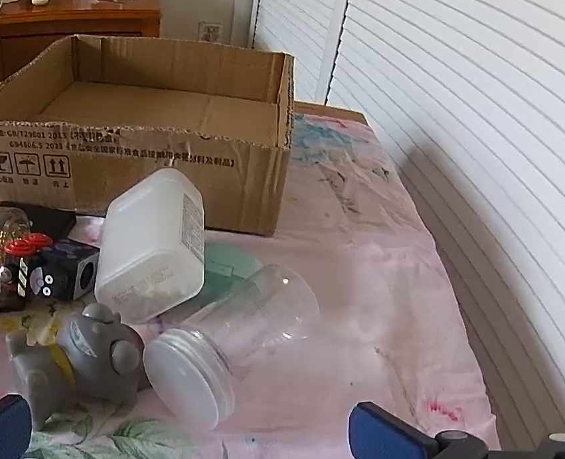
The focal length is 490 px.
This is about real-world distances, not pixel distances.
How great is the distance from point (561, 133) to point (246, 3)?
1.398 metres

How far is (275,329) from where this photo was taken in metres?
0.279

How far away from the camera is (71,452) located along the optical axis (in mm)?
211

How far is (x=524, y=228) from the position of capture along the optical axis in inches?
18.72

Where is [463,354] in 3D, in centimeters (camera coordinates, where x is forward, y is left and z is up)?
(31.8, -12.7, -8.1)

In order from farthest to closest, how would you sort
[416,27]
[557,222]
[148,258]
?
[416,27] → [557,222] → [148,258]

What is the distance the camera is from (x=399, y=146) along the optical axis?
71.7 cm

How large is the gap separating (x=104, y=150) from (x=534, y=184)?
40.5 centimetres

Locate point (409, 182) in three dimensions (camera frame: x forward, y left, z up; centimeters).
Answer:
(69.5, -18.4, 7.0)

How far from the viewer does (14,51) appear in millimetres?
1110

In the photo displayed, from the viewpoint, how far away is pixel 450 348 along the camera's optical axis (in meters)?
0.320

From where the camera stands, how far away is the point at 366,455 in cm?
11.8

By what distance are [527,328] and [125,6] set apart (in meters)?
1.184

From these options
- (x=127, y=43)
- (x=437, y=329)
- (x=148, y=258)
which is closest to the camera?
(x=148, y=258)

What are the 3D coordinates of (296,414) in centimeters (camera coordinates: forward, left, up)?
(25.6, -1.0, -10.0)

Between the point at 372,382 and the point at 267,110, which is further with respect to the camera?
the point at 267,110

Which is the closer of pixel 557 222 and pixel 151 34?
pixel 557 222

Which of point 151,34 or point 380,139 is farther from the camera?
point 151,34

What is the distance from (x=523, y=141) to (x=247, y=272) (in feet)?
1.126

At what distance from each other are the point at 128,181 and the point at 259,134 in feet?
0.586

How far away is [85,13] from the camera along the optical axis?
111.2 centimetres

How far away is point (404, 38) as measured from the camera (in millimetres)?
684

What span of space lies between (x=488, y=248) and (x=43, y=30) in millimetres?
1145
